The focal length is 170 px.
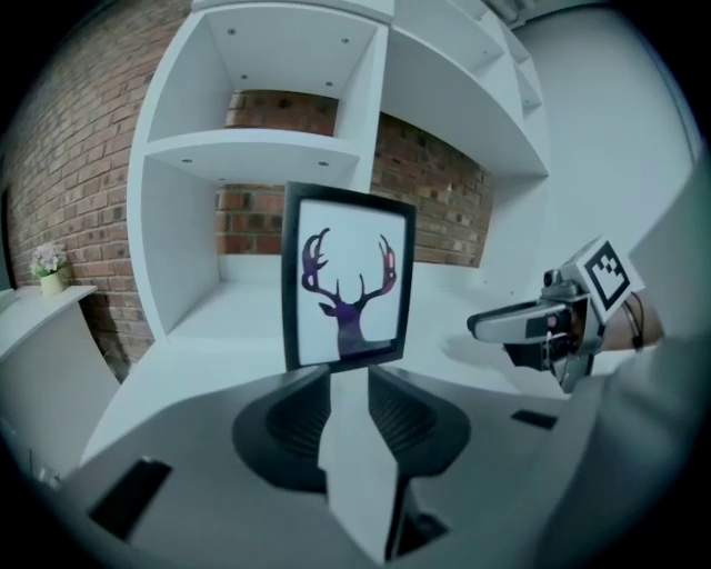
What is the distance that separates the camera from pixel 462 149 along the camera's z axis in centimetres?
42.6

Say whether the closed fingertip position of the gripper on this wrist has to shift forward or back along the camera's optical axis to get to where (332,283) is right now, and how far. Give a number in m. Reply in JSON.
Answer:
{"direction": "forward", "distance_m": 0.062}

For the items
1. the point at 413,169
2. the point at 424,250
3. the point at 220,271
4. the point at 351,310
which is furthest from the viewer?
the point at 424,250

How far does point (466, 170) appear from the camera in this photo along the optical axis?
0.558 m

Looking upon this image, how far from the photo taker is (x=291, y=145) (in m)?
0.136

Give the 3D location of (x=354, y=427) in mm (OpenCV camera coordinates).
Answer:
(1, 129, 125)

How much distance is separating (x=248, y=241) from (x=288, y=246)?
36.1cm

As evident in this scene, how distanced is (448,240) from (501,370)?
0.583 metres

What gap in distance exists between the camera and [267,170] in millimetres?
217

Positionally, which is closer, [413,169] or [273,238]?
[273,238]

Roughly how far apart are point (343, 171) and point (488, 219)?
875 millimetres

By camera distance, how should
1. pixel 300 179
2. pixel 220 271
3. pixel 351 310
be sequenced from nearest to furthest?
pixel 351 310 < pixel 300 179 < pixel 220 271

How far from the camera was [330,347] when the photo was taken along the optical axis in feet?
0.592

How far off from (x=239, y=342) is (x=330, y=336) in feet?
0.425

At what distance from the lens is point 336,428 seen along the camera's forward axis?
0.122 m

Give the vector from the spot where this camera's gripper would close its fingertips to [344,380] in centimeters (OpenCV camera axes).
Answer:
(-1.9, 5.5, 6.6)

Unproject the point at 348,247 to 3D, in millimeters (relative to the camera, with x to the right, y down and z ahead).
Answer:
(-6, -39, 172)

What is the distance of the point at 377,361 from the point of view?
0.203 metres

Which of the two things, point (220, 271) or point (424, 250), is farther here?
point (424, 250)

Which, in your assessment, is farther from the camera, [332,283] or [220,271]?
[220,271]

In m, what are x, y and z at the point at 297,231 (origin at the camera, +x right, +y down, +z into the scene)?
(-0.054, -0.051, 0.151)

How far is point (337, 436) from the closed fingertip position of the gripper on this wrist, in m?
0.080

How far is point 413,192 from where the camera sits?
52.0 centimetres

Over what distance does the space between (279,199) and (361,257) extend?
0.368 metres

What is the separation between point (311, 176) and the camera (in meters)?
0.252

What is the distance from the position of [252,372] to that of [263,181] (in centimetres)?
34.7

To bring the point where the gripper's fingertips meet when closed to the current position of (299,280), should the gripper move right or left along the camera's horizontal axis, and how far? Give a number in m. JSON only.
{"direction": "left", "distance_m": 0.061}
